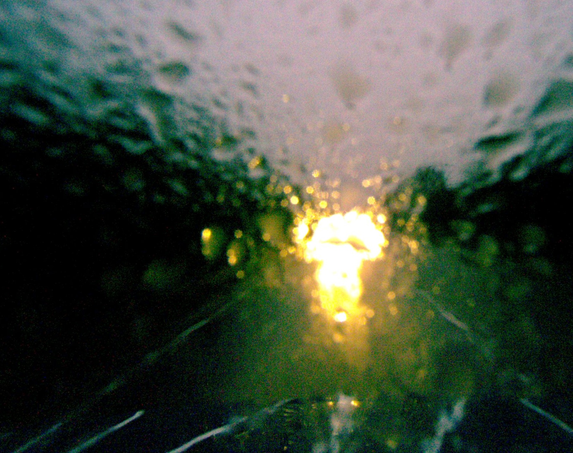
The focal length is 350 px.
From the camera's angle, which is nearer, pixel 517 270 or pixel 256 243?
pixel 517 270

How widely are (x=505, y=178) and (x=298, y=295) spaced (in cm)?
1924

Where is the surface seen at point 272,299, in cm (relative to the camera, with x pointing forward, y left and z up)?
(776, 29, -159)

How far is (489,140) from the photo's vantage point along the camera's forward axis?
24.5m

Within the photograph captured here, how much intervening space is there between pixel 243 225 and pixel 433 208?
25371 mm

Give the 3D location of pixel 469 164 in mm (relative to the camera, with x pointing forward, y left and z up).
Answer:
(26690, -15122, 5130)

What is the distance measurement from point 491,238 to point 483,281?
42.4ft

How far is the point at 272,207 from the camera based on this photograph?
37.7 m

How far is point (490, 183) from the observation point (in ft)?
83.3

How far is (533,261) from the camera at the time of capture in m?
11.6

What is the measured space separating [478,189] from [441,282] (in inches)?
804

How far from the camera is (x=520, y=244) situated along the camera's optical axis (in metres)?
15.8

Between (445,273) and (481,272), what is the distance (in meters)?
1.09

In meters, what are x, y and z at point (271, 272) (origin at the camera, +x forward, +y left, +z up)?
(11.98, 0.48, -1.57)

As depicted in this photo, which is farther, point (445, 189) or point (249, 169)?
point (249, 169)

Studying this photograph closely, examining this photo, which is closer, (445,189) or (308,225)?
(445,189)

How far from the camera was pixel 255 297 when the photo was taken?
8000 mm

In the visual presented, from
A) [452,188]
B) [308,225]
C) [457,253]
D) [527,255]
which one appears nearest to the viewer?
[527,255]

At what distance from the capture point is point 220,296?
863 cm

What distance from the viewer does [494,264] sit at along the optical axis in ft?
36.2

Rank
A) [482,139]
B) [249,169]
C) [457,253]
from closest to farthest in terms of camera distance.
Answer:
[457,253] < [482,139] < [249,169]

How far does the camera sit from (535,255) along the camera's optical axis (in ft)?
43.4

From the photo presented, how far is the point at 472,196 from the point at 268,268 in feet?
76.3
